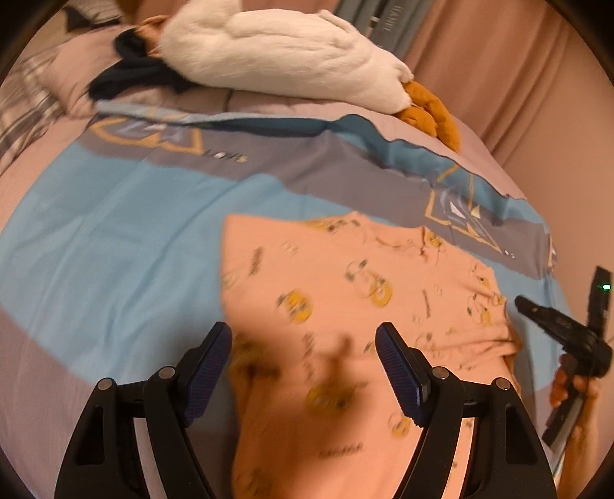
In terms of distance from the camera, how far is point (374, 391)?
0.154 metres

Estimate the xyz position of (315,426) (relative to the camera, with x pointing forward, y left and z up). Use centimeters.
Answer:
(12.8, -0.5, -10.7)

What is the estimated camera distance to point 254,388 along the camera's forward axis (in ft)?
0.435

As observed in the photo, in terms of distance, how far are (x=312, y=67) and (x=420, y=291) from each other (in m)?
0.344

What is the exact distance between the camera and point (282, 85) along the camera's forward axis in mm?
294

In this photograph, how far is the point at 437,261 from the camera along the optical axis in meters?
0.267

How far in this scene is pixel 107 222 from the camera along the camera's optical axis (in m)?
0.167

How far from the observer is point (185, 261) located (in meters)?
0.174

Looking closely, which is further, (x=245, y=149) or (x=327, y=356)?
(x=245, y=149)

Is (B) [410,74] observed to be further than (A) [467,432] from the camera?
Yes

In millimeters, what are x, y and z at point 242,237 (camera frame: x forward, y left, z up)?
(198, 56, 22)

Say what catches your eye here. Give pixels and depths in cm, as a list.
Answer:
- peach garment (345, 307): 19.0 cm

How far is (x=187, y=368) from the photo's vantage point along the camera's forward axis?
72 mm

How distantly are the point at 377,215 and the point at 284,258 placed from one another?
15.4 cm

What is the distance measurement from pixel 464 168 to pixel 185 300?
0.487 m

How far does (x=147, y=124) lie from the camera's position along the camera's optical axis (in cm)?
28.1

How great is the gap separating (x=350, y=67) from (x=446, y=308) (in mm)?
386

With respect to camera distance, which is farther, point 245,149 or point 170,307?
point 245,149
